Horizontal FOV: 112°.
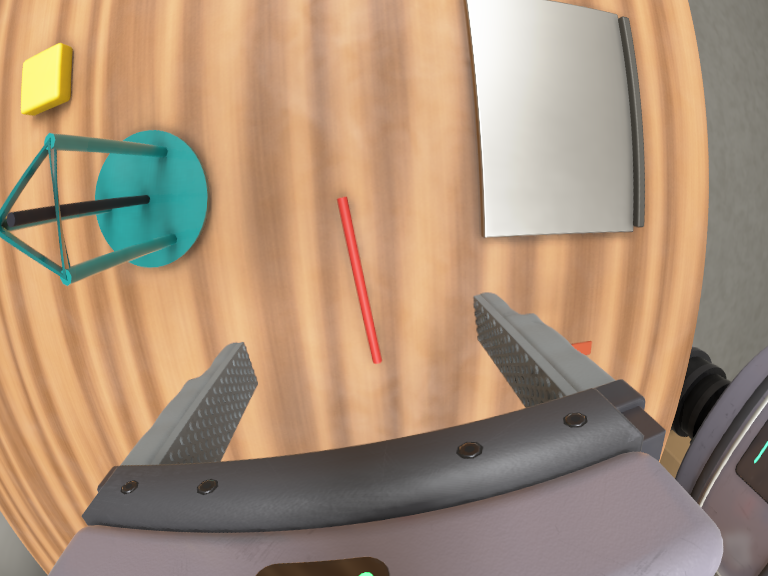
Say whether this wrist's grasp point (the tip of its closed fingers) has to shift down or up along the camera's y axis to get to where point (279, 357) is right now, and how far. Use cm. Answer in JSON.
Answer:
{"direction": "down", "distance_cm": 2.6}

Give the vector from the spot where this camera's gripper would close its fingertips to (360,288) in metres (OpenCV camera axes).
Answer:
(-0.005, -0.025, 0.082)

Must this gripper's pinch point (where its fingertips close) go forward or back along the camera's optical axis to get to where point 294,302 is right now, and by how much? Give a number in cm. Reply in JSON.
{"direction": "forward", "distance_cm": 9.0}

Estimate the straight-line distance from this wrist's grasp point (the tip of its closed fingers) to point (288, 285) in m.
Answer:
0.107

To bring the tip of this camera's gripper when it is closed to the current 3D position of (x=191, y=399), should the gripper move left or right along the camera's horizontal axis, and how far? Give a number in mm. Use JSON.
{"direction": "left", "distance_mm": 58}

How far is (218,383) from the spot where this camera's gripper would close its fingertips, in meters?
0.069

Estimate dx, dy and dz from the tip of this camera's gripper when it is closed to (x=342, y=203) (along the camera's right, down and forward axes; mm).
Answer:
(-16, -81, 67)

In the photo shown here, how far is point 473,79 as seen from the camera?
234mm

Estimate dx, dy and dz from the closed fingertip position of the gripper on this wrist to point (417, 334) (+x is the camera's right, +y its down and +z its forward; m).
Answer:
(0.035, 0.008, 0.100)

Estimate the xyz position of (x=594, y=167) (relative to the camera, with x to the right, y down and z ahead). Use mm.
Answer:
(154, -88, 250)

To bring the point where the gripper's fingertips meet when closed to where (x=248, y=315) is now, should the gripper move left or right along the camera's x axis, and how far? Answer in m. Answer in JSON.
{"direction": "left", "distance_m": 0.088}

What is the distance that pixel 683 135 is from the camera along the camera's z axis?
0.827 ft

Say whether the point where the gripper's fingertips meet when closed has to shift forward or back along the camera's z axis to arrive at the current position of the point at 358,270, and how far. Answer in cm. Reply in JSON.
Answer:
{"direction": "forward", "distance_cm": 7.9}

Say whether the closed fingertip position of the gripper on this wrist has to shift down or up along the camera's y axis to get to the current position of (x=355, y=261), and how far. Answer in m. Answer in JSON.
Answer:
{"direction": "up", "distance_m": 0.044}

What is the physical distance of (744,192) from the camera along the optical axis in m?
1.015

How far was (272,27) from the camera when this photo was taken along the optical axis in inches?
8.74

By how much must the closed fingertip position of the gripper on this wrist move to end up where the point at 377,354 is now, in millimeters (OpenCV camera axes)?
(6, 22, 96)

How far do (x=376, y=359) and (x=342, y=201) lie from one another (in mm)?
114
